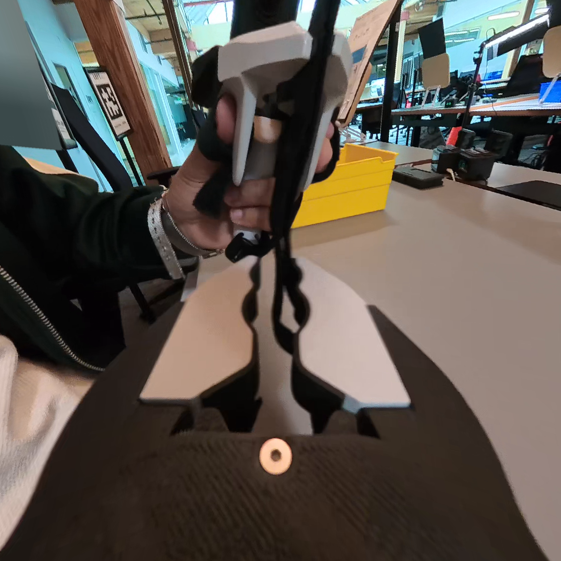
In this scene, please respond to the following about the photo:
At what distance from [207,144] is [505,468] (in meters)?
0.257

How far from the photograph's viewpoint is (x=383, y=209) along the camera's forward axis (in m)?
0.522

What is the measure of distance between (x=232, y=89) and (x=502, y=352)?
279 millimetres

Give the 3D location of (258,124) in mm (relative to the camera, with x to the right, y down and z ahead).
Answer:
(-12, -87, 143)

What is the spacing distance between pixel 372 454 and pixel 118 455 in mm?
51

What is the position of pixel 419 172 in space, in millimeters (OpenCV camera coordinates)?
(332, -263, 629)

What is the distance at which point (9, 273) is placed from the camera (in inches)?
8.41

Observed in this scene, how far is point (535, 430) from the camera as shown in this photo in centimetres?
17.8

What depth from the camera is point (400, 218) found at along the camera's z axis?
18.86 inches

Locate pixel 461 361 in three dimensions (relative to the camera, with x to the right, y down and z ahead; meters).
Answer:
(0.153, 0.067, 0.226)

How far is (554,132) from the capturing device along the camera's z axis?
4.882 ft

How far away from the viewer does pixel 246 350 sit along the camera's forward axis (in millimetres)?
77

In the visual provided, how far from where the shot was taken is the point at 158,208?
0.246 m

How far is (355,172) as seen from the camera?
0.456 meters

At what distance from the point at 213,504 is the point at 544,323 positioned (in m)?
0.324

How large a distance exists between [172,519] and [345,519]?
28 millimetres

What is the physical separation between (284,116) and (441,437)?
0.150 meters

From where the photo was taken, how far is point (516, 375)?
21.1 centimetres
